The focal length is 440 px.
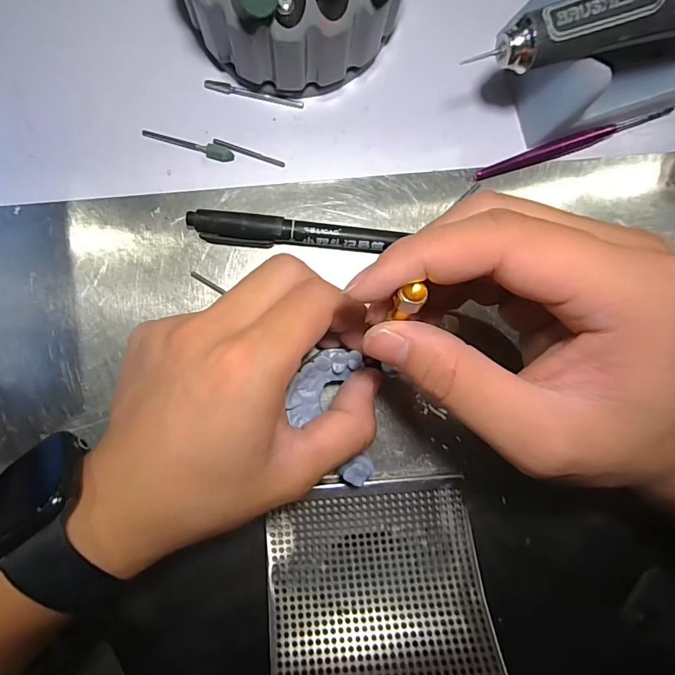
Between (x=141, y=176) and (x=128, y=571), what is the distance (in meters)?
0.179

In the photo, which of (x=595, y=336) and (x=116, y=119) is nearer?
(x=595, y=336)

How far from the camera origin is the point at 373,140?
0.225 meters

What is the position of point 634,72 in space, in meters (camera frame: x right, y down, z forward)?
(0.140, -0.125, 0.229)

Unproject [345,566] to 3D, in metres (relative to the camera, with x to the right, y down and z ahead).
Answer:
(0.003, 0.109, 0.203)

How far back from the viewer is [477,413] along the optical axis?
0.142 m

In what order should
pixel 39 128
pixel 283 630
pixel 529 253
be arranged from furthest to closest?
1. pixel 39 128
2. pixel 283 630
3. pixel 529 253

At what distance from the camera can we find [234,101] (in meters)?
0.218

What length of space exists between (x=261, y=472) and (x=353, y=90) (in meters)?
0.189

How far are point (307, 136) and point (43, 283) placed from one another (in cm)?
15.1

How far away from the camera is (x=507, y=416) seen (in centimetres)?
13.9

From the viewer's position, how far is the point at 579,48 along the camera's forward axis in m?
0.189

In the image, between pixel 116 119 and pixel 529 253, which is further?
pixel 116 119

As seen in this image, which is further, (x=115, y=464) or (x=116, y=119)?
(x=116, y=119)

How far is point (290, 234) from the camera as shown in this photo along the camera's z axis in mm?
208

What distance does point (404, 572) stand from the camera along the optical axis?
20.3cm

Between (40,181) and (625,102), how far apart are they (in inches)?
11.31

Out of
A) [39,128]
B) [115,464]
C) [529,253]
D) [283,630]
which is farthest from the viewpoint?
[39,128]

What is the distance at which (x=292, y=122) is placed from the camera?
0.221 meters

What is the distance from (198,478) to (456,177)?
0.185 m

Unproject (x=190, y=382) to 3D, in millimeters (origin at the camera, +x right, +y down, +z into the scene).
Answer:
(-51, 15, 143)

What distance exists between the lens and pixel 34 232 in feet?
0.676

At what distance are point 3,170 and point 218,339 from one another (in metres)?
0.162
